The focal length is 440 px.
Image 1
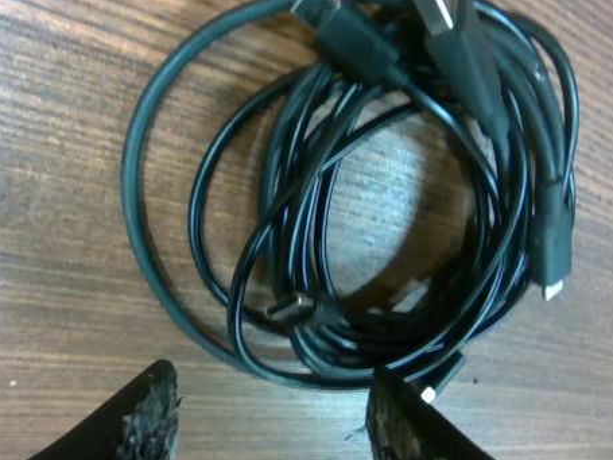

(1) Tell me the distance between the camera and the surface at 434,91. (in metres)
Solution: 0.11m
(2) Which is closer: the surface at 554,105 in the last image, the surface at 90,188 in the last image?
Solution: the surface at 90,188 in the last image
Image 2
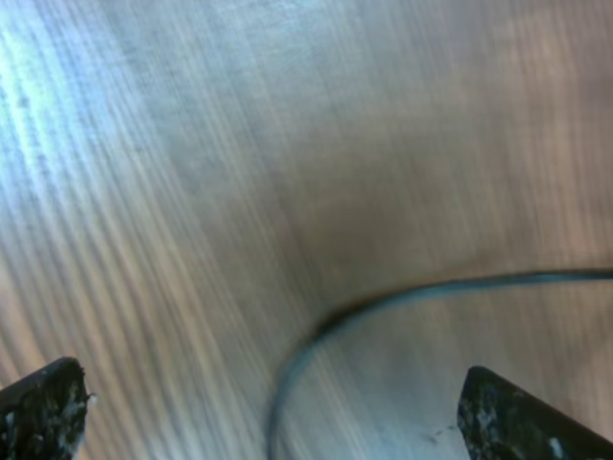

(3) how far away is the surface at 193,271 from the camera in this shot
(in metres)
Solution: 0.16m
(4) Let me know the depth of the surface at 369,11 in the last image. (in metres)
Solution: 0.13m
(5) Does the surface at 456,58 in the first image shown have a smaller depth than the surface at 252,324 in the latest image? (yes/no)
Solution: yes
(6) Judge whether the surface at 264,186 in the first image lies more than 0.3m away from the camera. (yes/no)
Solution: no
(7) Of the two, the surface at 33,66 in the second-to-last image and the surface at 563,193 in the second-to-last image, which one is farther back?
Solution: the surface at 563,193 in the second-to-last image
